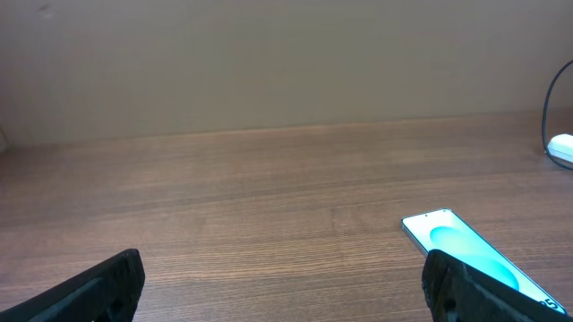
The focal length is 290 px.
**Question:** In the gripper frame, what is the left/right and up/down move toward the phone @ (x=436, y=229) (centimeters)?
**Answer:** Go 17.2 centimeters to the right and 14.3 centimeters down.

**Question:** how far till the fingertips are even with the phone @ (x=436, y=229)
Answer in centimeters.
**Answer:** Approx. 19.2 centimeters.

